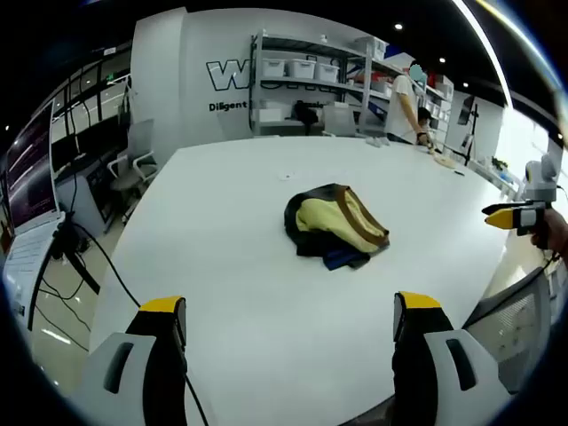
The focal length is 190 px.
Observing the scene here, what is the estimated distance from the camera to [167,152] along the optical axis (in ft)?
6.650

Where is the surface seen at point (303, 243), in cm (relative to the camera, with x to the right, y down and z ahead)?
(2.7, 5.4, 32.8)

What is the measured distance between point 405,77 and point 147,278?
199.9cm

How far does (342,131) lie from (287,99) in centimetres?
99.7

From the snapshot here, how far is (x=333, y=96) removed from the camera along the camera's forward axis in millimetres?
2617

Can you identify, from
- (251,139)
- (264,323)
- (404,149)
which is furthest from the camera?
(404,149)

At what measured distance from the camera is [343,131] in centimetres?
214.7

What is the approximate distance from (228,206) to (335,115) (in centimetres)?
217.8

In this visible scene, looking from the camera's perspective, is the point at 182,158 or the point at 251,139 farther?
the point at 251,139

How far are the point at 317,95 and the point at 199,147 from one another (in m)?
2.400

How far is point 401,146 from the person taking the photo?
1251 millimetres

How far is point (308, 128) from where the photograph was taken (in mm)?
2087

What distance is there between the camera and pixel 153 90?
147.9 cm

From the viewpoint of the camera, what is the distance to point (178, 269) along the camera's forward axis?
0.274m

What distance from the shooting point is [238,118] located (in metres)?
2.351

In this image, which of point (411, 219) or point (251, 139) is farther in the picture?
point (251, 139)

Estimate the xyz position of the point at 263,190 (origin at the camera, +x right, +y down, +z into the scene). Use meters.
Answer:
(-0.069, -0.061, 0.511)
